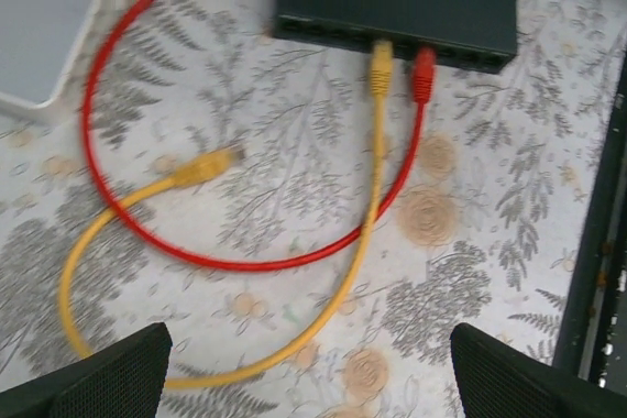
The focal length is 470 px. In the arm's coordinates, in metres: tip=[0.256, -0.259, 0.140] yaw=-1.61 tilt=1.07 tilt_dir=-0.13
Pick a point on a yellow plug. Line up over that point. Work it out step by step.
Yellow plug: pixel (211, 164)
Going straight down, the gripper lands at: (277, 342)
Offset right in the picture ≈ -0.041 m
Offset up in the picture ≈ 0.099 m
Picture right, in the arm's axes = (cos(yaw), sin(yaw)) = (cos(-1.61), sin(-1.61)) = (-0.039, -0.999)
Picture up, in the arm's axes = (-sin(yaw), cos(yaw)) = (0.999, -0.039)
Move = offset right * picture right + offset up * picture up = -0.041 * (-0.039, -0.999) + 0.099 * (0.999, -0.039) = (0.101, 0.037) m
Target = tip + move = (0.256, -0.259) + (0.101, 0.037) = (0.357, -0.222) m
Distance to move = sqrt(0.101^2 + 0.037^2) = 0.108 m
Lined up to begin with (within 0.02 m)? 0.108 >= 0.02, so no
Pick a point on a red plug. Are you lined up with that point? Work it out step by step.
Red plug: pixel (425, 61)
Going straight down, the gripper lands at: (277, 342)
Offset right in the picture ≈ 0.089 m
Offset up in the picture ≈ 0.177 m
Picture right, in the arm's axes = (cos(yaw), sin(yaw)) = (cos(-1.61), sin(-1.61)) = (-0.039, -0.999)
Picture up, in the arm's axes = (-sin(yaw), cos(yaw)) = (0.999, -0.039)
Move = offset right * picture right + offset up * picture up = 0.089 * (-0.039, -0.999) + 0.177 * (0.999, -0.039) = (0.173, -0.096) m
Target = tip + move = (0.256, -0.259) + (0.173, -0.096) = (0.429, -0.355) m
Distance to move = sqrt(0.173^2 + (-0.096)^2) = 0.198 m
Lined up (within 0.02 m)? 0.198 >= 0.02, so no
